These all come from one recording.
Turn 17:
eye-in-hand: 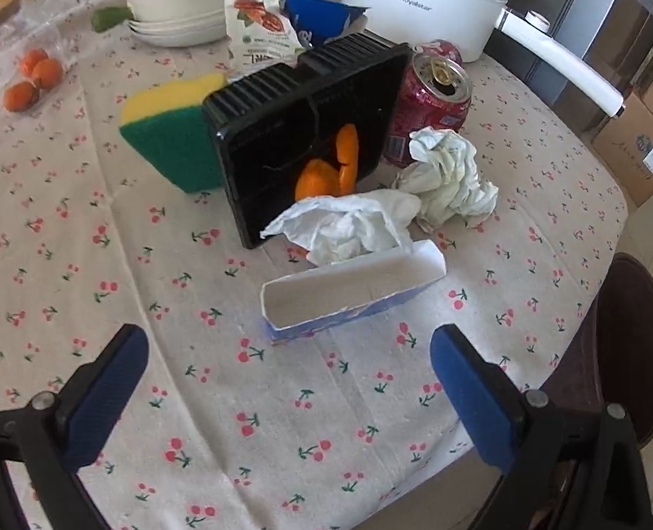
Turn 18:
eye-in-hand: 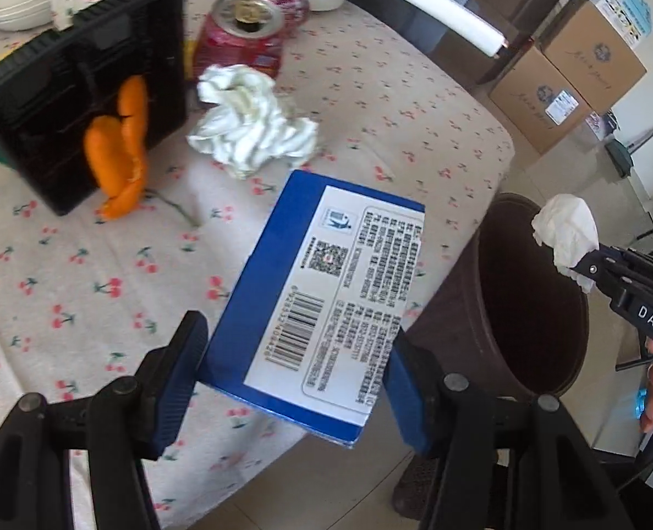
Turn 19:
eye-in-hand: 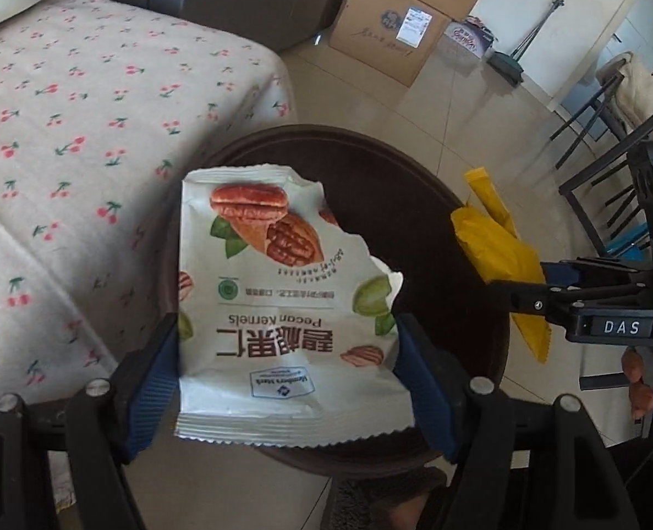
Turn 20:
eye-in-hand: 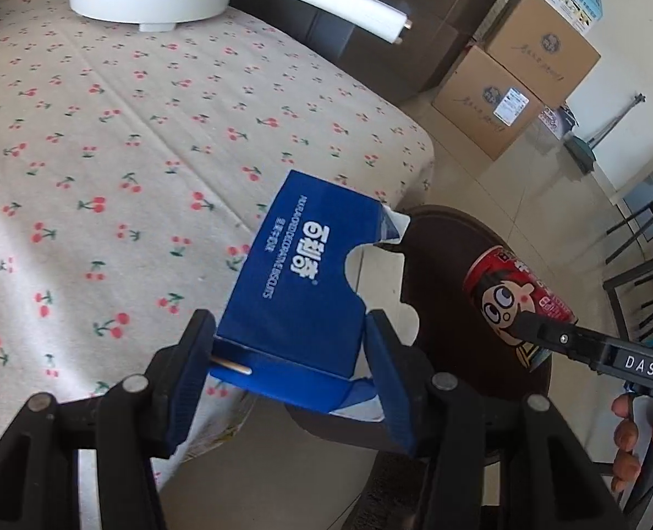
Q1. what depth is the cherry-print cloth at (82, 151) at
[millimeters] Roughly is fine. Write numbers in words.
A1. one hundred seventy millimetres

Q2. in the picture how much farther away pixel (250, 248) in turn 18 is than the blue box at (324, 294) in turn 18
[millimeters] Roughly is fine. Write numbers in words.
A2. eighty-five millimetres

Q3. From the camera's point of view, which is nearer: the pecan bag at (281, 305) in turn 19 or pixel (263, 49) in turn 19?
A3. the pecan bag at (281, 305) in turn 19

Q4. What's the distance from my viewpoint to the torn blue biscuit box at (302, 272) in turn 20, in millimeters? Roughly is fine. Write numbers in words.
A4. one hundred twenty-three millimetres

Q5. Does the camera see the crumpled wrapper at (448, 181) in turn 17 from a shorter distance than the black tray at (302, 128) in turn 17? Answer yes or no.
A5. no

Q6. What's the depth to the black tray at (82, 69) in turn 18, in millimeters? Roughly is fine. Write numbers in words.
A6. one hundred nine millimetres

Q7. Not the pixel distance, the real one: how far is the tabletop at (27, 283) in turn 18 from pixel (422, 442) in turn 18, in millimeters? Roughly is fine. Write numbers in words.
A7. two hundred thirteen millimetres

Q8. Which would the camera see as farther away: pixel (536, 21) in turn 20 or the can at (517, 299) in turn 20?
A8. pixel (536, 21) in turn 20

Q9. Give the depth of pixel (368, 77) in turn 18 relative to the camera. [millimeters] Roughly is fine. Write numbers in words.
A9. three hundred seventeen millimetres

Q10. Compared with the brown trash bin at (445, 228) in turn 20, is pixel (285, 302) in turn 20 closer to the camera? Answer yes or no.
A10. yes

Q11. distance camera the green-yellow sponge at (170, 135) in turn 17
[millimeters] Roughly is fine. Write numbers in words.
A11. one hundred fifty-three millimetres

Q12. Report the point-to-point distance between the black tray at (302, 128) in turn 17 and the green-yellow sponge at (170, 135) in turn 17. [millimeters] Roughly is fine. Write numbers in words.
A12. seventy millimetres

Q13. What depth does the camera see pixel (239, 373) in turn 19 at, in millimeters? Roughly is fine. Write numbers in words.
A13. ninety-eight millimetres

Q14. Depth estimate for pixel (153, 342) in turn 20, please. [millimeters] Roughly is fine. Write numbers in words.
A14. one hundred forty-one millimetres

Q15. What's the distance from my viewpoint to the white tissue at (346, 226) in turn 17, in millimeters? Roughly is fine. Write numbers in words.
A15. one hundred forty-one millimetres

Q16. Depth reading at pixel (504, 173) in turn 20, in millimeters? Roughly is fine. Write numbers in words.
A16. one thousand one hundred eleven millimetres

